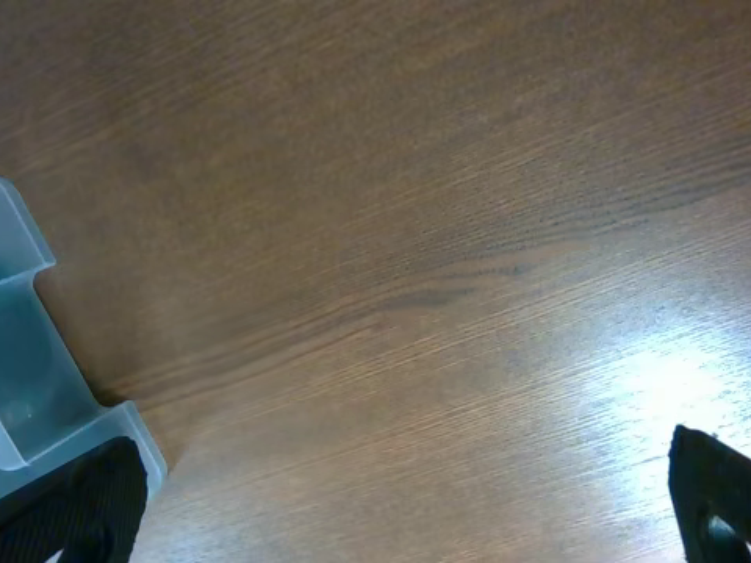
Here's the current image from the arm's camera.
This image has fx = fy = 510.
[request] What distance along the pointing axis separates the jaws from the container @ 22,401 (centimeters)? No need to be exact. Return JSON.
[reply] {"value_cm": 16}
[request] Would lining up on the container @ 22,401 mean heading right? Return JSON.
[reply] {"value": false}
